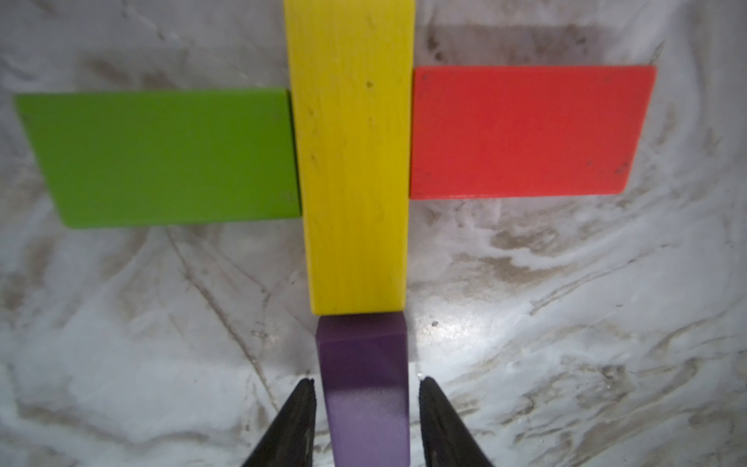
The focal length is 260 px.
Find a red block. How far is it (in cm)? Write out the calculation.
Position in the image: (525, 133)
Endpoints: (412, 132), (641, 132)
Size in pixels = 641 - 412 = 229 px
True size: about 5.9 cm
Distance from the camera = focal length * true size / size in pixels = 260 * 5.9 / 229 = 6.7 cm
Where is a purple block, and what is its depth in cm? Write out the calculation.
Position in the image: (364, 364)
Endpoints: (323, 392), (408, 389)
Size in pixels = sqrt((408 - 323)^2 + (392 - 389)^2) = 85 px
True size: about 2.8 cm
Distance from the camera = focal length * true size / size in pixels = 260 * 2.8 / 85 = 8.6 cm
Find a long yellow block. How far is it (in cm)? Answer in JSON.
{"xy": [351, 161], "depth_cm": 6.6}
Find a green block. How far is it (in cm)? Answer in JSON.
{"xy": [161, 157], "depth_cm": 6.3}
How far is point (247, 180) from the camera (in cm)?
6.6
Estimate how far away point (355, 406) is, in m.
0.09
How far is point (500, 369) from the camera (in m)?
0.11
